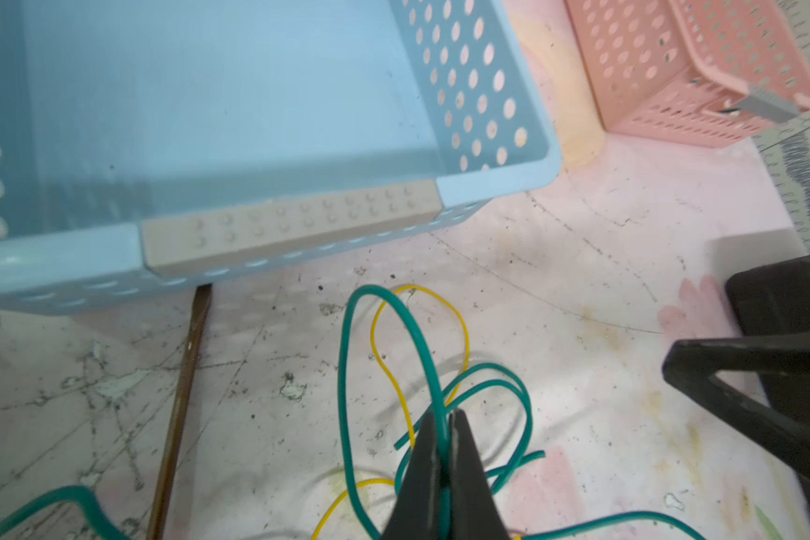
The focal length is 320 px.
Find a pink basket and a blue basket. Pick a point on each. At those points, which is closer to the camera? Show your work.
Pink basket: at (697, 67), depth ≈ 21.8 cm
Blue basket: at (238, 125), depth ≈ 16.9 cm
Depths: 16.9 < 21.8
Closer to the camera: blue basket
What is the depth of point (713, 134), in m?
0.325
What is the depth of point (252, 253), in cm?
8.7
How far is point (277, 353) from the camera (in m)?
0.149
